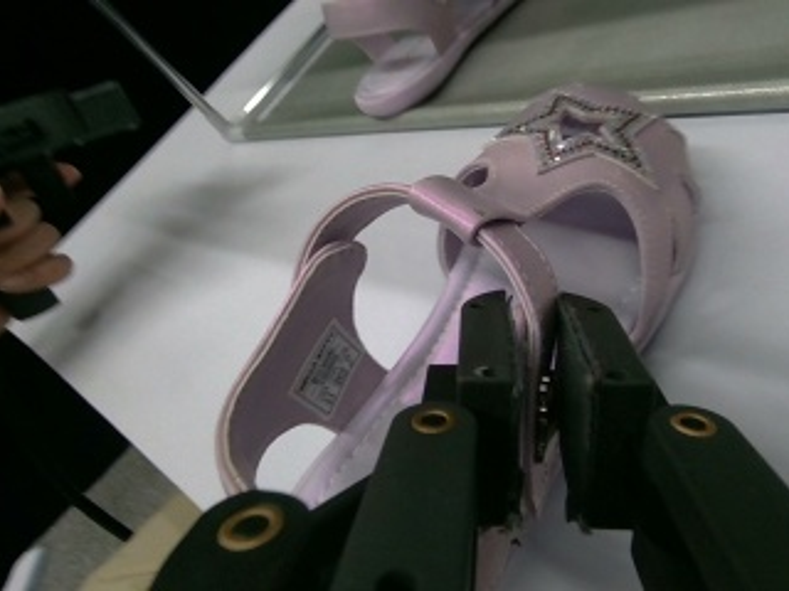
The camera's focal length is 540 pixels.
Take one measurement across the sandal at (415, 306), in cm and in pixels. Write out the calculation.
Actual size ≈ 14.1 cm
Edge pixels: (231, 396), (689, 173)
Apparent size = √((689 - 231)² + (396 - 173)²) = 509 px
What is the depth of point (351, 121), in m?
0.33
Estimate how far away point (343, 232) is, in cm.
14.9
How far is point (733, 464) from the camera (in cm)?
6.1
